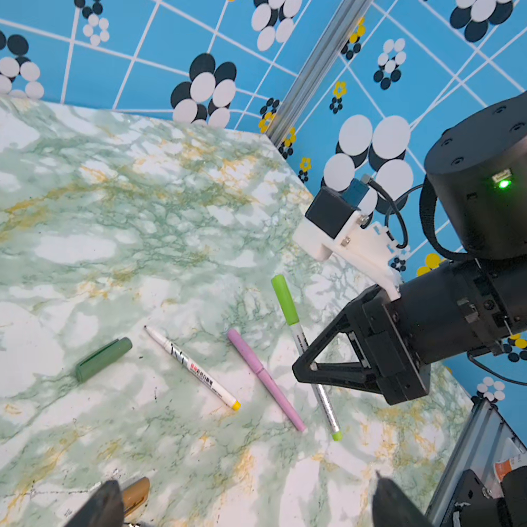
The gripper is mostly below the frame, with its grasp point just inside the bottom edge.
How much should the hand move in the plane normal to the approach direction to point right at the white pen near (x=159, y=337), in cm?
left by 8.8 and down by 11.9
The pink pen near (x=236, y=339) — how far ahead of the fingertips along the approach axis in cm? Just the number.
29.8
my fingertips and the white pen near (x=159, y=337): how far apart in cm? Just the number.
29.6
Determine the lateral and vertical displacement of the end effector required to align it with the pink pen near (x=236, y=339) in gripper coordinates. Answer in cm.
left by 0.7 and down by 15.0
